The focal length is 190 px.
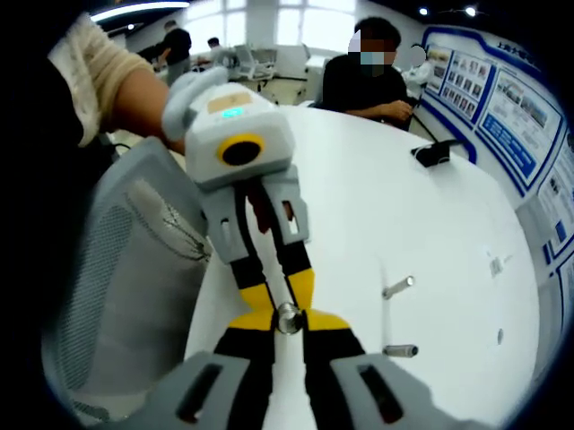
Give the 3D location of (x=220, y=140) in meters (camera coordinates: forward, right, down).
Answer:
(0.086, -0.036, -0.042)

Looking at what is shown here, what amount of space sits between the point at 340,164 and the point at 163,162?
31.8cm

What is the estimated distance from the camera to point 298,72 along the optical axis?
3273 millimetres

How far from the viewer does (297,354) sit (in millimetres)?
173

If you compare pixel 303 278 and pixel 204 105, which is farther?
pixel 303 278

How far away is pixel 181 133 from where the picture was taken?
9.7 cm

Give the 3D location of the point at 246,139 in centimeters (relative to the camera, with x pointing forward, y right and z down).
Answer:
(9.3, -2.4, -4.4)

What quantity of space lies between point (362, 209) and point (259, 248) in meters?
0.18

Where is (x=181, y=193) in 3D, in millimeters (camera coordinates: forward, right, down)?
(205, -134, -35)

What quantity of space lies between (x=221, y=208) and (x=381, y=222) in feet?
0.83

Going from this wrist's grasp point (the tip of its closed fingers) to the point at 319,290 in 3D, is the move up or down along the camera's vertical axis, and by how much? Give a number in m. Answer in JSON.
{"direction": "down", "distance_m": 0.023}

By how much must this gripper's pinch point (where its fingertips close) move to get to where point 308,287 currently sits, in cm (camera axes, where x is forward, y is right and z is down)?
(1.1, 0.9, -1.2)

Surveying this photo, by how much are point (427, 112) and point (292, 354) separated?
4.02 metres

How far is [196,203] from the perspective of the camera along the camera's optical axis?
22.5 cm

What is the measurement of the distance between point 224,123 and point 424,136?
11.424 ft

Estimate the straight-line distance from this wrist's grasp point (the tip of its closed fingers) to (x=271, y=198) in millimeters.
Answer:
83

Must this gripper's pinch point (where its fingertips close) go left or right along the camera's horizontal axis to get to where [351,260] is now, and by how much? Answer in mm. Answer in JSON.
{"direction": "right", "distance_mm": 79}

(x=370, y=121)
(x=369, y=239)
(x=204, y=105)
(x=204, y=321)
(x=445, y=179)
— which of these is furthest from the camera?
(x=370, y=121)

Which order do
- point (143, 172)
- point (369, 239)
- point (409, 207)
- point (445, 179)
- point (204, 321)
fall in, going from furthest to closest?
point (445, 179), point (409, 207), point (369, 239), point (204, 321), point (143, 172)

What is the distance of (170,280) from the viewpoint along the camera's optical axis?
0.736ft

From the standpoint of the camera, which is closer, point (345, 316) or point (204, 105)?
point (204, 105)

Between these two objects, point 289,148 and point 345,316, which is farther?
point 345,316

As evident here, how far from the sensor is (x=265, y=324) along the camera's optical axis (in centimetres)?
8.1

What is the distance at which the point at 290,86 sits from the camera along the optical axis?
312.4 cm

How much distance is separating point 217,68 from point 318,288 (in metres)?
0.24

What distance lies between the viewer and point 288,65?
124.57 inches

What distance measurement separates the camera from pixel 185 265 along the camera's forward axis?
0.27 metres
